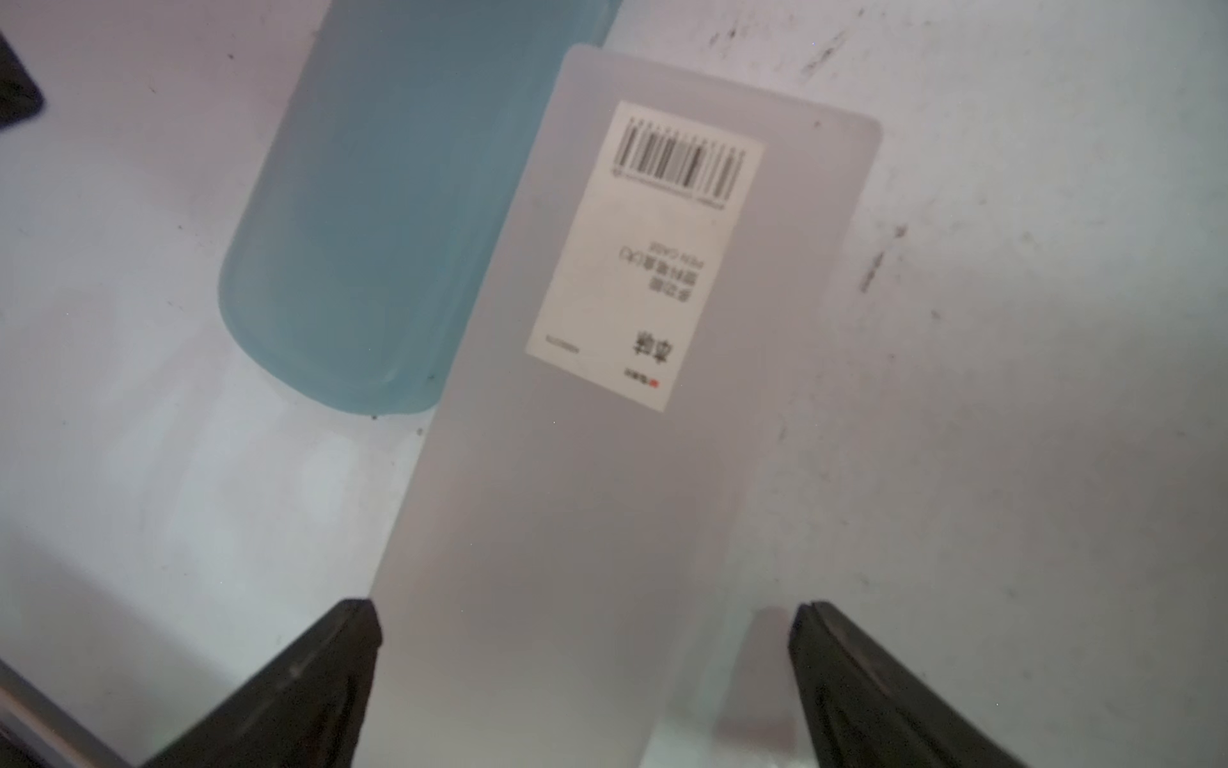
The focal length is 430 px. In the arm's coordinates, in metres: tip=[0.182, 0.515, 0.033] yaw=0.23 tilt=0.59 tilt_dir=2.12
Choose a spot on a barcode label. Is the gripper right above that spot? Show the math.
Barcode label: pixel (649, 253)
Where the gripper would land: (616, 597)
Offset right in the image ≈ 0.011 m
Offset up in the image ≈ 0.077 m
Image right, in the arm's axes = (cos(yaw), sin(yaw)) = (cos(0.23), sin(0.23)) = (0.974, 0.228)
Image up, in the arm's axes = (-sin(yaw), cos(yaw)) = (-0.228, 0.974)
Move = offset right · image right + offset up · image up = 0.011 · (0.974, 0.228) + 0.077 · (-0.228, 0.974) = (-0.007, 0.078) m
Target = tip + move = (0.182, 0.515) + (-0.007, 0.078) = (0.175, 0.593) m
Length of the move = √((-0.007)² + 0.078²) = 0.078 m
Lined up (within 0.02 m)? 0.078 ≥ 0.02, so no
